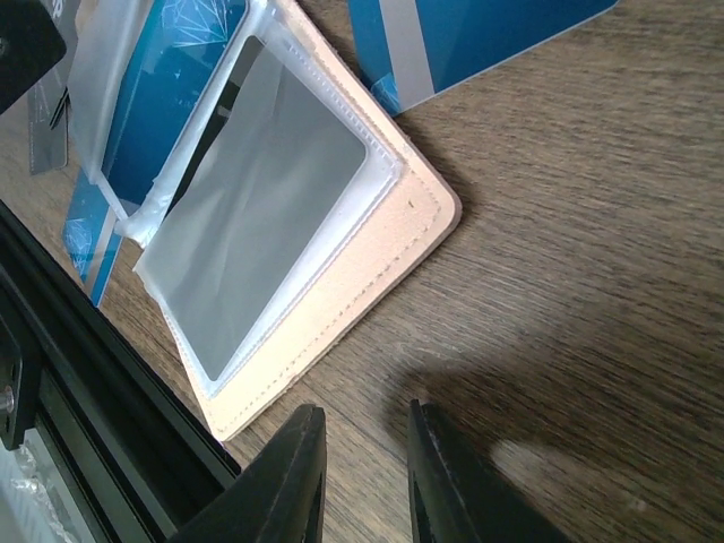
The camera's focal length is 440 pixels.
Left or right of the claw is the blue card near 419,45?
A: right B: left
A

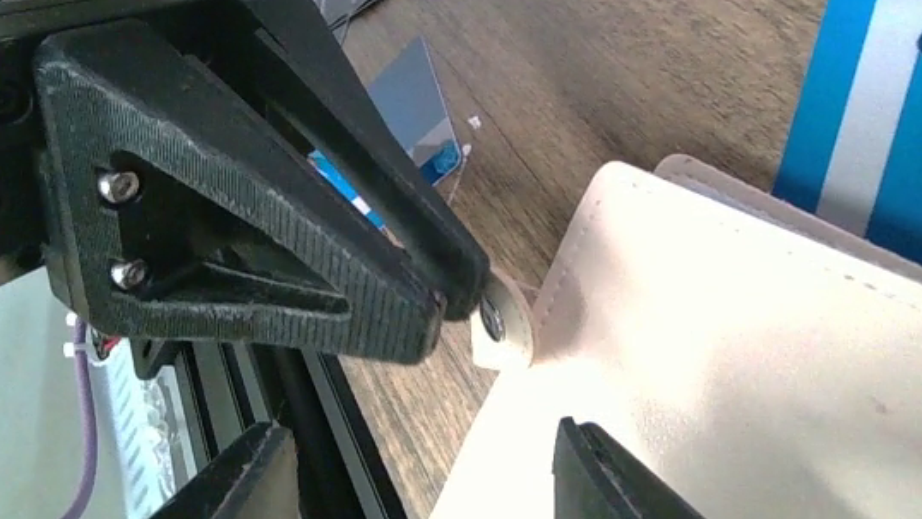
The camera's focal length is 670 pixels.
Left or right of the claw is the blue card near 874,148?
A: right B: left
A

